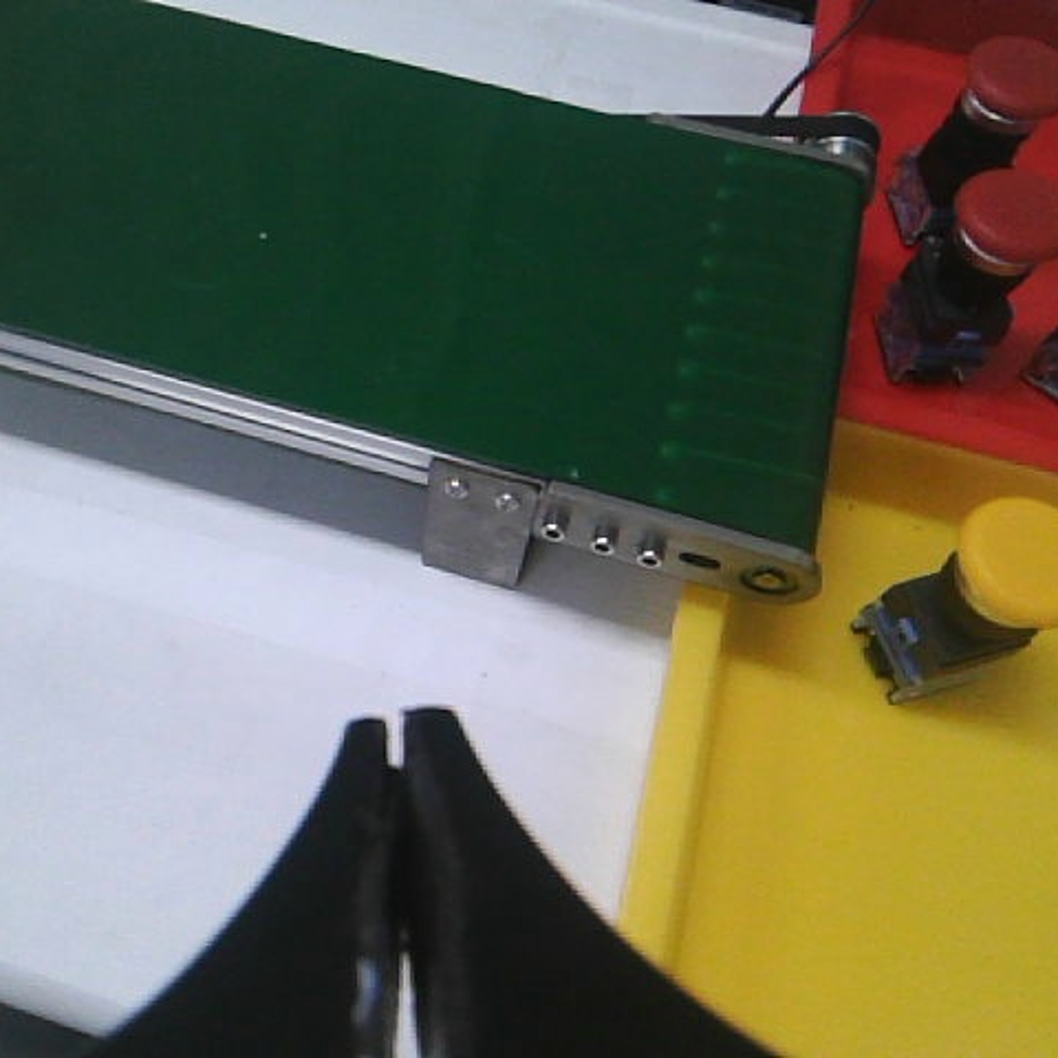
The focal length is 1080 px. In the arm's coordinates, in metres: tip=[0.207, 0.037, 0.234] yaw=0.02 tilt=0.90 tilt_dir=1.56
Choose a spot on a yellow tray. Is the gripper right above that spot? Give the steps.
Yellow tray: at (867, 876)
Going straight down, the gripper lands at: (390, 1023)
Gap right in the picture ≈ 0.142 m
Gap up in the picture ≈ 0.038 m
Picture right, in the arm's axes = (cos(yaw), sin(yaw)) = (cos(0.02), sin(0.02)) = (1.000, 0.020)
Picture up, in the arm's axes = (-sin(yaw), cos(yaw)) = (-0.020, 1.000)
Move = gap right × picture right + gap up × picture up = 0.142 × (1.000, 0.020) + 0.038 × (-0.020, 1.000) = (0.141, 0.041) m
New position = tip + move = (0.207, 0.037) + (0.141, 0.041) = (0.348, 0.078) m
Length of the move = √(0.141² + 0.041²) = 0.147 m
Lined up (within 0.02 m)? 0.147 ≥ 0.02, so no
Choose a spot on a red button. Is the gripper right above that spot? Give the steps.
Red button: at (1019, 76)
Going straight down, the gripper lands at: (390, 1023)
Gap right in the picture ≈ 0.221 m
Gap up in the picture ≈ 0.290 m
Picture right, in the arm's axes = (cos(yaw), sin(yaw)) = (cos(0.02), sin(0.02)) = (1.000, 0.020)
Picture up, in the arm's axes = (-sin(yaw), cos(yaw)) = (-0.020, 1.000)
Move = gap right × picture right + gap up × picture up = 0.221 × (1.000, 0.020) + 0.290 × (-0.020, 1.000) = (0.215, 0.294) m
New position = tip + move = (0.207, 0.037) + (0.215, 0.294) = (0.422, 0.331) m
Length of the move = √(0.215² + 0.294²) = 0.364 m
Lined up (within 0.02 m)? 0.364 ≥ 0.02, so no
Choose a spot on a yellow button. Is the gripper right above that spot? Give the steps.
Yellow button: at (1028, 560)
Going straight down, the gripper lands at: (390, 1023)
Gap right in the picture ≈ 0.170 m
Gap up in the picture ≈ 0.103 m
Picture right, in the arm's axes = (cos(yaw), sin(yaw)) = (cos(0.02), sin(0.02)) = (1.000, 0.020)
Picture up, in the arm's axes = (-sin(yaw), cos(yaw)) = (-0.020, 1.000)
Move = gap right × picture right + gap up × picture up = 0.170 × (1.000, 0.020) + 0.103 × (-0.020, 1.000) = (0.168, 0.106) m
New position = tip + move = (0.207, 0.037) + (0.168, 0.106) = (0.375, 0.143) m
Length of the move = √(0.168² + 0.106²) = 0.199 m
Lined up (within 0.02 m)? 0.199 ≥ 0.02, so no
